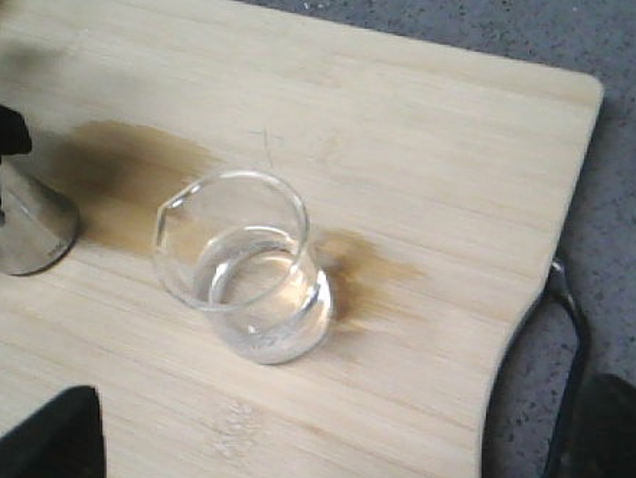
The direct distance between the black loop handle at x=558, y=383 and point x=25, y=65 works out to 11.1 inches.
The direct distance between point x=359, y=55 and point x=261, y=33 works out to 2.0 inches.
The direct distance between point x=592, y=202 and point x=332, y=331 works out to 4.7 inches.
The direct distance between point x=602, y=358 and point x=348, y=84 works out to 6.1 inches.
In camera coordinates, the black loop handle at x=558, y=383 has a depth of 10.0 inches.
